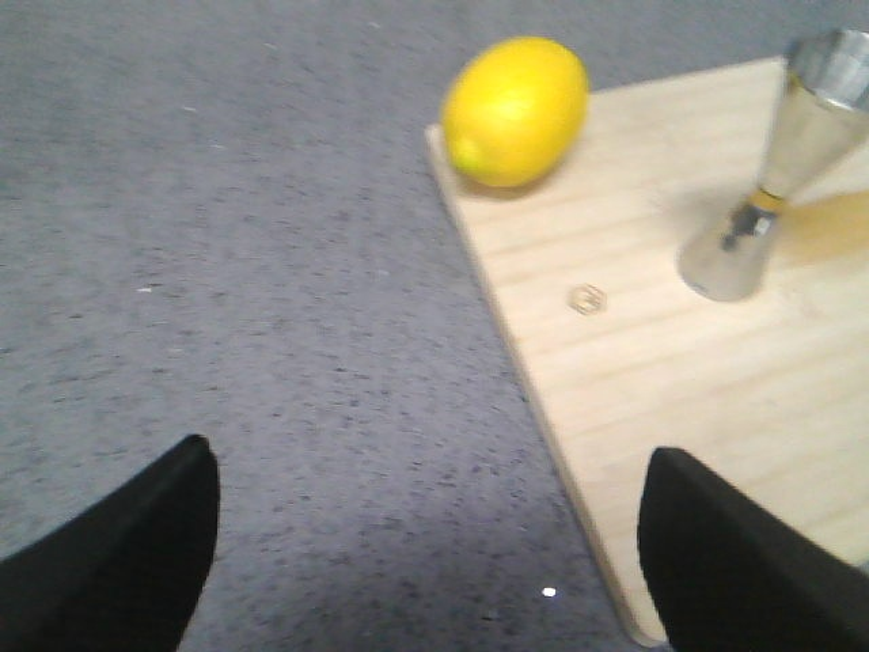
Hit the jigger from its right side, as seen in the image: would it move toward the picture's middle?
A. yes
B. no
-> A.
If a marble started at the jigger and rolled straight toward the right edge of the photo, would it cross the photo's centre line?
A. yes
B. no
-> B.
